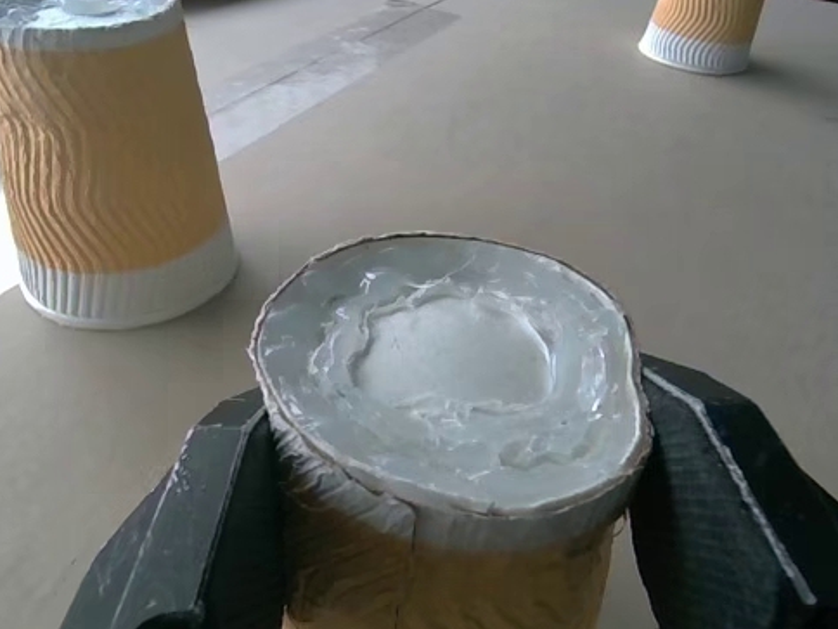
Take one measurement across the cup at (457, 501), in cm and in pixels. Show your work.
True span ≈ 4.0 cm
Edges: (284, 501), (629, 501)
Apparent span = 629 − 284 = 345 px
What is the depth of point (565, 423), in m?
0.081
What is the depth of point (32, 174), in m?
0.177
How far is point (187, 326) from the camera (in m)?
0.204
